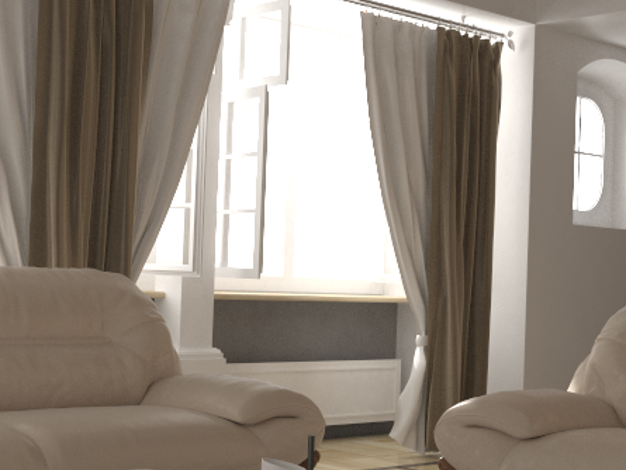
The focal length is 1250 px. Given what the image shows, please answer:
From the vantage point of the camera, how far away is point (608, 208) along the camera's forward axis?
7.79m

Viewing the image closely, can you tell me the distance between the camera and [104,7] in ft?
16.3

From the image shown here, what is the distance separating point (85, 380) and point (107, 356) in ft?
0.44

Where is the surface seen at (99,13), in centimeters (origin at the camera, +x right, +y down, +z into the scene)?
(-86, -89, 495)

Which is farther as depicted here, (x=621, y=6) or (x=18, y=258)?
(x=621, y=6)

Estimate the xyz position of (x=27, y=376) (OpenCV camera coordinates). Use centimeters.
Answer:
(-87, 43, 377)

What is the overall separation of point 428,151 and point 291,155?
856mm

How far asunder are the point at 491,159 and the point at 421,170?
49cm

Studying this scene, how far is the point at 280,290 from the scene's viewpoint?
6.88m

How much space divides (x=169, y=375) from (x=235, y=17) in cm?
255

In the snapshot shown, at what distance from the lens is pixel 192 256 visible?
5594 mm

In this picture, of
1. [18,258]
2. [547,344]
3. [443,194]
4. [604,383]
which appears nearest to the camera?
[604,383]

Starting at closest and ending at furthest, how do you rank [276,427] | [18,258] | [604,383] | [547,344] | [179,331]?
[276,427]
[604,383]
[18,258]
[179,331]
[547,344]

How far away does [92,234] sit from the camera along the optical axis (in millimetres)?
4952

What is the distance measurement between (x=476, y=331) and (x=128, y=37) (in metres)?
2.61

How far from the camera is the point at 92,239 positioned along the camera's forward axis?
195 inches

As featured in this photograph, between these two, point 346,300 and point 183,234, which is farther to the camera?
point 346,300

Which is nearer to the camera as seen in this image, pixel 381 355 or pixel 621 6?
pixel 621 6

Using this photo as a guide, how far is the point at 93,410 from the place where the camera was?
3.65 meters

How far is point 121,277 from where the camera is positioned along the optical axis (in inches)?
171

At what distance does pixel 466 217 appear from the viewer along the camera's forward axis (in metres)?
6.64

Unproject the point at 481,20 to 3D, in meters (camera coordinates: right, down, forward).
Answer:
(0.90, -1.15, 6.76)

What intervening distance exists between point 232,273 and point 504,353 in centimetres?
171
